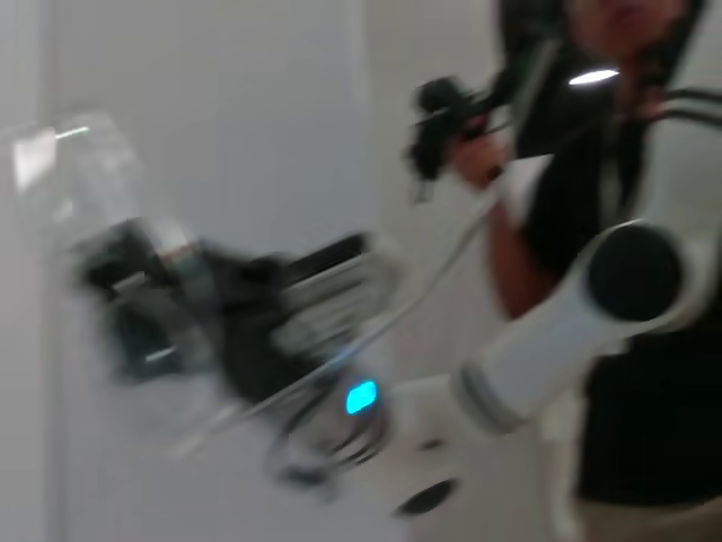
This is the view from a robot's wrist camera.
**closer one? the spot at 463,198 / the spot at 159,79**
The spot at 159,79.

**The spot at 213,200 — depth?**
Roughly 82.9 centimetres.

**Tell me by how much the spot at 461,293 is farther from the camera than the spot at 29,386.**
Roughly 113.4 centimetres.

**Camera distance of the spot at 255,113?**
Roughly 84.5 centimetres.

**For this image, determine the depth of the spot at 431,316.**
Roughly 186.6 centimetres.

**What is the direct line distance between the spot at 213,200 and the spot at 159,79?**
Roughly 17.1 centimetres.

